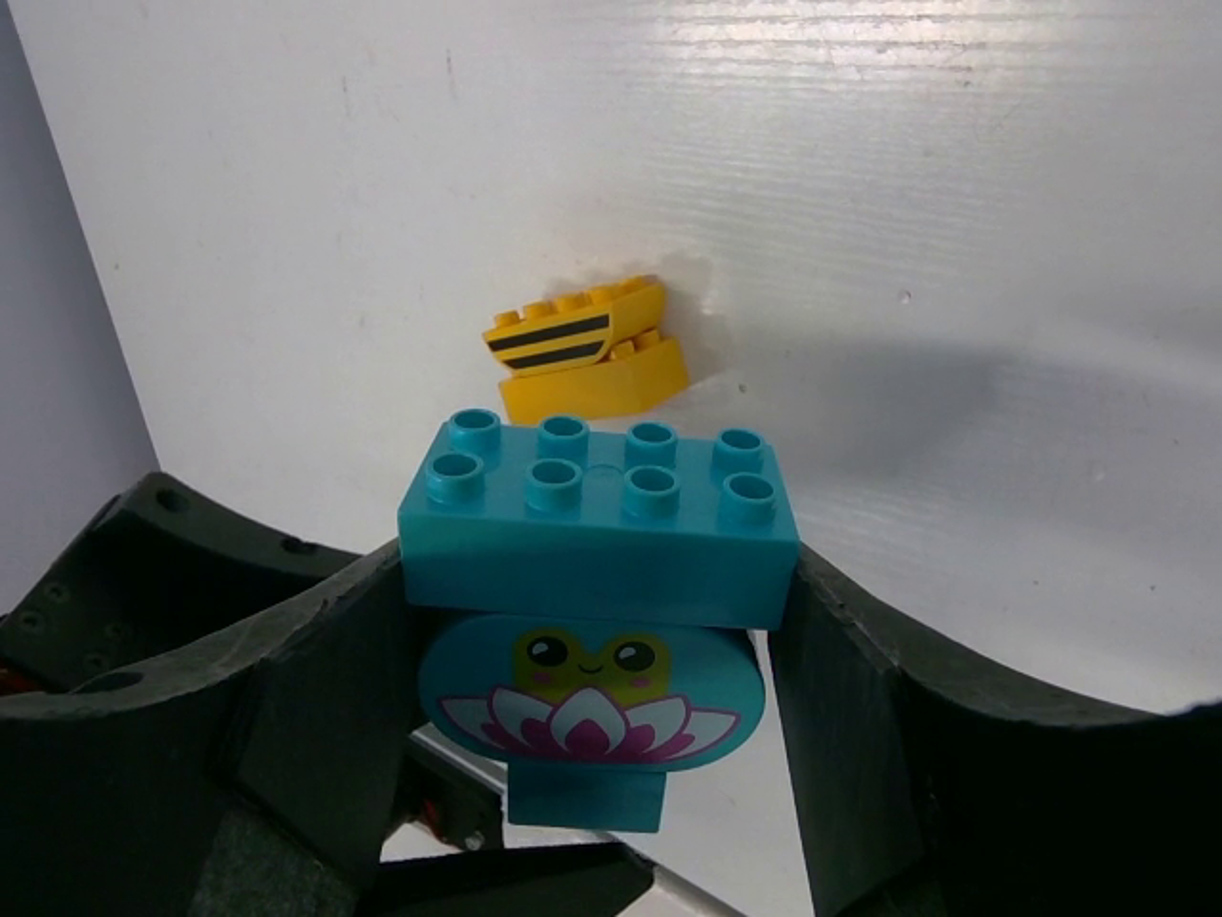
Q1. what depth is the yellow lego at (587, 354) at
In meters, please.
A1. About 0.254m.

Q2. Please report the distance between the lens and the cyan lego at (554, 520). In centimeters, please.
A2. About 11.9cm.

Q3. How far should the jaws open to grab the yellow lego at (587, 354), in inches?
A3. About 2.3in.

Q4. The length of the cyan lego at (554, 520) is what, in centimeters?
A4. About 6.4cm.

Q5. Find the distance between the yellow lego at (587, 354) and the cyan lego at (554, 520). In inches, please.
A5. About 5.6in.

